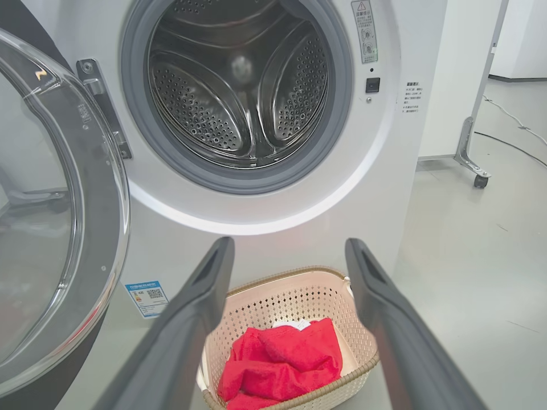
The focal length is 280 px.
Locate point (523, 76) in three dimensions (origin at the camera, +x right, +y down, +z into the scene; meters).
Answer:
(2.494, -1.293, 2.515)

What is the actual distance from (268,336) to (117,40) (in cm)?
46.4

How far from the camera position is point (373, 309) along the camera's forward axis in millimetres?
73

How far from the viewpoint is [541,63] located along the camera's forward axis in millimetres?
2437

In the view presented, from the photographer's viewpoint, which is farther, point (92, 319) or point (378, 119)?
point (378, 119)

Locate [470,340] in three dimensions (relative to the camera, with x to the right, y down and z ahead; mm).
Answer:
(392, 270, 524)

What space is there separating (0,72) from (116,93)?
16.8cm

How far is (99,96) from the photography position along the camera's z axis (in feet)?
1.224

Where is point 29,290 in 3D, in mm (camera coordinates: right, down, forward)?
(-212, 74, 254)

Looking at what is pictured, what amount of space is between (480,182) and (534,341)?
2.179 ft

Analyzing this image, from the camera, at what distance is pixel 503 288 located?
2.031ft

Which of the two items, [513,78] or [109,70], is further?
[513,78]

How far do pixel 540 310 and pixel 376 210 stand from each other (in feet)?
1.476

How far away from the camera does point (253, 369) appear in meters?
0.387

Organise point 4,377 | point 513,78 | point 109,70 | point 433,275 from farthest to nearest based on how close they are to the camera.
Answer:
point 513,78
point 433,275
point 109,70
point 4,377

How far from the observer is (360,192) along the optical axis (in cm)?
49.0

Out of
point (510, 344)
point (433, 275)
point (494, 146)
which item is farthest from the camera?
point (494, 146)

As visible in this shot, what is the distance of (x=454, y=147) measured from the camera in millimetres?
1084

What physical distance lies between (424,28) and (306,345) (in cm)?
48.4

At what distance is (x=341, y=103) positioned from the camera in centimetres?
41.9

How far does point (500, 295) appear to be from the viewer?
60.4 cm

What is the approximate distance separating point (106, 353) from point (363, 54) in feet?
2.375

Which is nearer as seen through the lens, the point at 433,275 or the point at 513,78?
the point at 433,275
